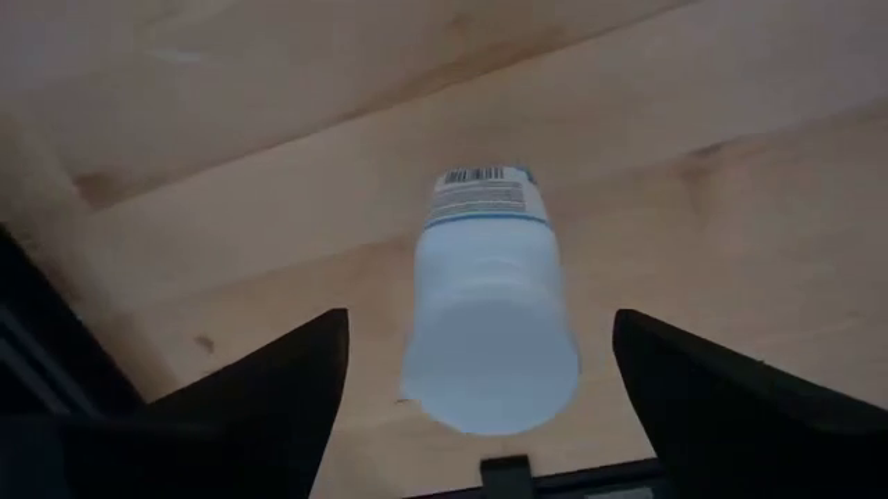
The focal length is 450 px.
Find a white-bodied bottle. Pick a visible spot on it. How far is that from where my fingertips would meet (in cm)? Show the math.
Where the fingertips would meet: at (488, 331), depth ≈ 11.0 cm
White-bodied bottle: at (489, 312), depth ≈ 9.6 cm
Forward = object depth − fingertip depth = 9.6 − 11.0 = -1.4 cm
Right of the fingertips ≈ -0.1 cm
Down from the fingertips ≈ -0.6 cm
Distance = √(forward² + right² + down²) = √((-1.4)² + (-0.1)² + (-0.6)²) = 1.5 cm
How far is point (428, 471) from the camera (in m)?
0.246
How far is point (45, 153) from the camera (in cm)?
17.5
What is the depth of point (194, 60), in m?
0.156
